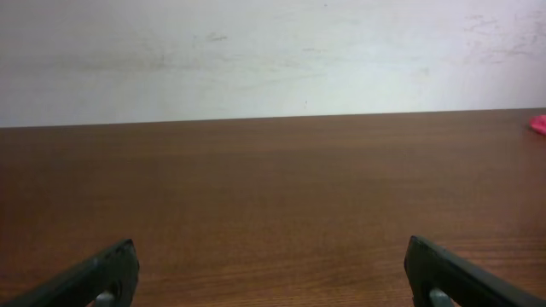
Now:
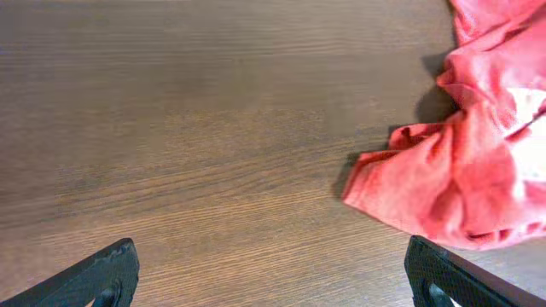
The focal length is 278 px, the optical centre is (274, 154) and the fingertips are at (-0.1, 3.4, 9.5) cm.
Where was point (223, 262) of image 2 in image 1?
out of view
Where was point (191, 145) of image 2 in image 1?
[270, 241]
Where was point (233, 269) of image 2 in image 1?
out of view
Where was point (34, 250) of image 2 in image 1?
out of view
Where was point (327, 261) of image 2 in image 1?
out of view
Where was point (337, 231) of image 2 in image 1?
out of view
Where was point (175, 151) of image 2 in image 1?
[255, 245]
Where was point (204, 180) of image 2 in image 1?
[282, 271]
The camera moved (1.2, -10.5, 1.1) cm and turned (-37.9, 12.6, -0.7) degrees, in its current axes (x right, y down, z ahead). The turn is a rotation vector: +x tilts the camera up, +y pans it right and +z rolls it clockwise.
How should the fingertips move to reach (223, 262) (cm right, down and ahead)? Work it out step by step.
Match in image 1: out of view, so can't triangulate
Depth ≈ 25.4 cm
Right of the camera = (x - centre x) * depth / focal length = (223 - 274) * 25.4 / 278 = -4.7 cm
Down from the camera = (y - centre y) * depth / focal length = (262 - 154) * 25.4 / 278 = 9.9 cm
From the fingertips = (right, down, depth) - fingertips = (-4.7, 9.9, 25.4) - (-0.1, 3.4, 9.5) = (-4.6, 6.5, 15.9) cm
Would the fingertips close on that exact spot? no
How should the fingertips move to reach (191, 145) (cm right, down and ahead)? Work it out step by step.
Match in image 1: (270, 241)
Lens distortion: small
With the camera's turn undone = (270, 241) rotated by (37.9, -12.6, 0.7) degrees = (205, 48)
Shift in y = 48 - 145 = -97 px
Pixels from centre = 48 - 154 = -106 px
Depth = (focal length * move down - pixels from centre * move ahead) / shift = (278 * (-10.5) - (-106) * 1.1) / (-97) = (-2919 - (-116.6)) / (-97) = -2802.4 / (-97) = 28.9 cm
Right of the camera = (x - centre x) * depth / focal length = (191 - 274) * 28.9 / 278 = -8.6 cm
Down from the camera = (y - centre y) * depth / focal length = (145 - 154) * 28.9 / 278 = -0.9 cm
From the fingertips = (right, down, depth) - fingertips = (-8.6, -0.9, 28.9) - (-0.1, 3.4, 9.5) = (-8.5, -4.3, 19.4) cm
Would the fingertips close on that exact spot? no
